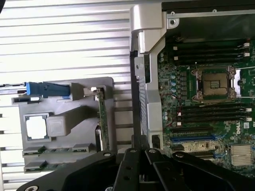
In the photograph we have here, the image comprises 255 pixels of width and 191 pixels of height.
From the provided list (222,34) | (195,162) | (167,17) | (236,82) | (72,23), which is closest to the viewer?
(195,162)

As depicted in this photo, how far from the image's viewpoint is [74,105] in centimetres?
35.7

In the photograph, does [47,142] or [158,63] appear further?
[47,142]

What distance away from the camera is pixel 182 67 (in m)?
0.34

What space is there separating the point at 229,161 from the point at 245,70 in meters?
0.20

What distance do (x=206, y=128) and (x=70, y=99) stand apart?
298mm

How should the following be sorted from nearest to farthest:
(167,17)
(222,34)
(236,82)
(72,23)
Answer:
1. (167,17)
2. (222,34)
3. (236,82)
4. (72,23)

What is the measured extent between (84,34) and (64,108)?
17.6cm

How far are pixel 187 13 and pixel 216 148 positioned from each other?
292 millimetres

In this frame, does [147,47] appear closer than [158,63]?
Yes

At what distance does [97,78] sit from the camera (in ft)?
1.16

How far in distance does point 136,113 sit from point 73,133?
0.493ft

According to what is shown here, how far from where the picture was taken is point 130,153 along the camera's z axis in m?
0.11

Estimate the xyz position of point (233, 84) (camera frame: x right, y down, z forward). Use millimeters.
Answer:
(225, -28, 328)

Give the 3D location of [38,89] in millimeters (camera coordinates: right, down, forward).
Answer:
(-118, -11, 207)

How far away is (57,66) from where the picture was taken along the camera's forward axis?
36.1 centimetres

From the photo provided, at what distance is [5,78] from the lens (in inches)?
14.35

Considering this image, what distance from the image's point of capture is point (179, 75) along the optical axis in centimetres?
33.4

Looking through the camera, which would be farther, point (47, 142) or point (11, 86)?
point (47, 142)

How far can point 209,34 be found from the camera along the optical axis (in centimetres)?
28.8

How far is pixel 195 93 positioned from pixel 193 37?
0.372ft

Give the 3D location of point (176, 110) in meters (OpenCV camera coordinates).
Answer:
(0.106, 0.029, 0.338)

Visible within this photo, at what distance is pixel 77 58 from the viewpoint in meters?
0.36
